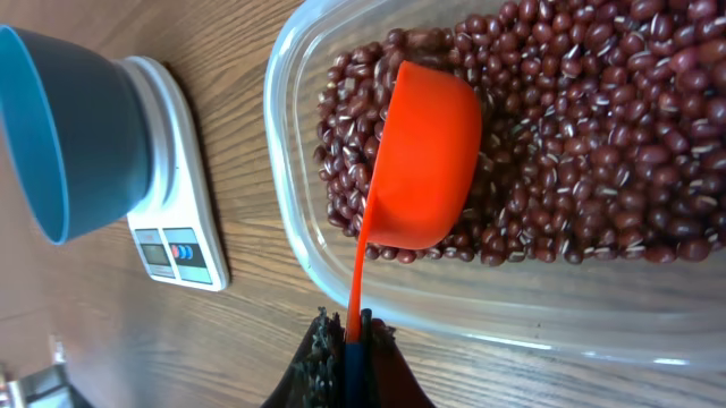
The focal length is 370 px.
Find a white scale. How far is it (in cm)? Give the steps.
Location: (172, 227)
Edge pixels: (134, 57), (187, 285)
Size in the image = √((187 - 134)² + (285 - 57)²) = 234 px
Physical size ≈ 21.4 cm
Distance from the camera = focal length × physical size / size in the image = 370 × 21.4 / 234 = 33.8 cm
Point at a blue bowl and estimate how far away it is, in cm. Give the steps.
Location: (72, 113)
Edge pixels: (48, 37), (103, 225)
Size in the image = √((103 - 48)² + (225 - 37)²) = 196 px
Physical size ≈ 13.8 cm
Distance from the camera = focal length × physical size / size in the image = 370 × 13.8 / 196 = 26.1 cm
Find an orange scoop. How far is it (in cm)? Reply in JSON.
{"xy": [432, 130], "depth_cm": 10.3}
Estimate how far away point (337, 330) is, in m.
0.081
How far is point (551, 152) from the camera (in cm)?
13.0
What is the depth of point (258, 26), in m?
0.251
